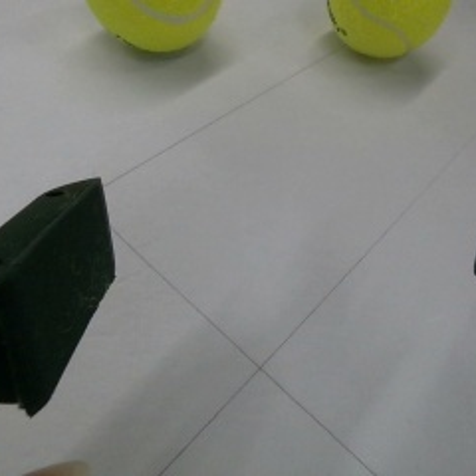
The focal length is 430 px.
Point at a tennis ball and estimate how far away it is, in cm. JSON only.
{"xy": [161, 24], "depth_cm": 19.4}
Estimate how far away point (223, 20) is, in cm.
25.0
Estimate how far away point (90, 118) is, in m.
0.189
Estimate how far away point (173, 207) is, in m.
0.165
